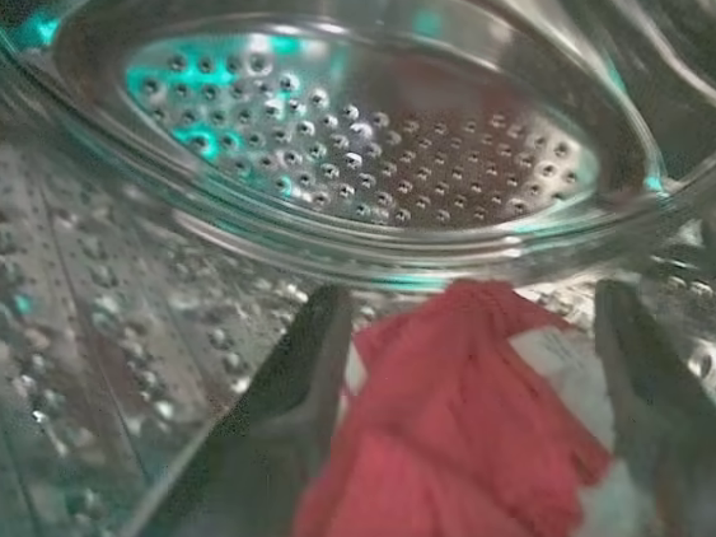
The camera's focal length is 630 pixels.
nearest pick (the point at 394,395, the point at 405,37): The point at 394,395.
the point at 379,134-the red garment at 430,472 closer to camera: The red garment at 430,472.
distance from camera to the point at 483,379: 289 millimetres.
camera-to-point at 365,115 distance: 387 millimetres.
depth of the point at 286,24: 368 millimetres.
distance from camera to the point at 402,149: 388 millimetres.
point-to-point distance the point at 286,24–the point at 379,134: 82 millimetres.
